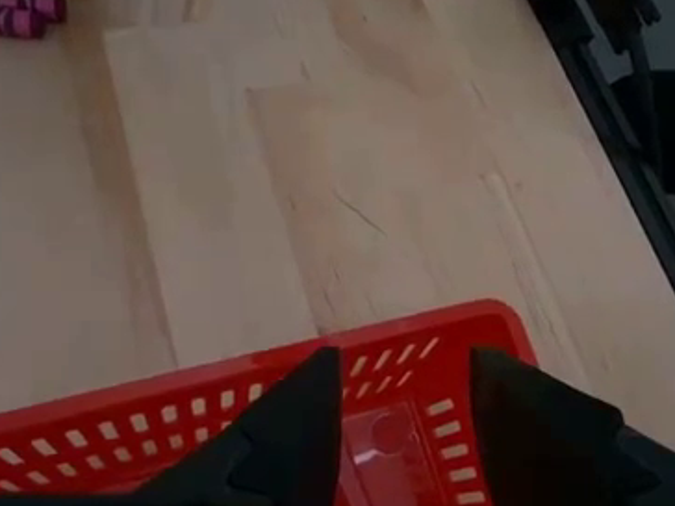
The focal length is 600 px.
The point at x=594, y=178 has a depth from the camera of 26.0 centimeters.
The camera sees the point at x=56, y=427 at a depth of 13.4 centimeters.
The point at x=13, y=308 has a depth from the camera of 18.9 centimeters.
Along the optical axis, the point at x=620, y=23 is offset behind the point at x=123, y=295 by 6.5 centimeters.
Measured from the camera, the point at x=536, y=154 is 25.8 centimeters away.
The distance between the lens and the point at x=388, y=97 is 25.3 centimeters.
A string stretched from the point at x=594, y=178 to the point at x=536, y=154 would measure 2.8 centimeters.
